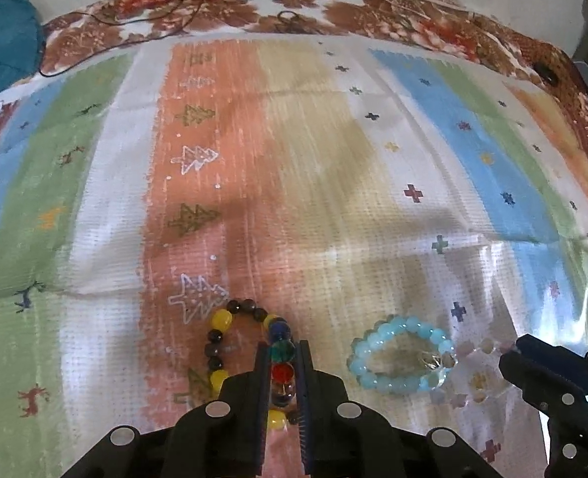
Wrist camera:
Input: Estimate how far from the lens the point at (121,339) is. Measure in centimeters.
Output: 17.4 centimeters
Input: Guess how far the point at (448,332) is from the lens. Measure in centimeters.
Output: 20.2 centimeters
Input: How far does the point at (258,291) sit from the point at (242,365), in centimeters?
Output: 5.2 centimeters
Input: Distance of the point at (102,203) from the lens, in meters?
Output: 0.228 meters
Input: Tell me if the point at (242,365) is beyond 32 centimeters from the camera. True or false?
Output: false
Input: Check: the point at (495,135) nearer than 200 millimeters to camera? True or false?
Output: false
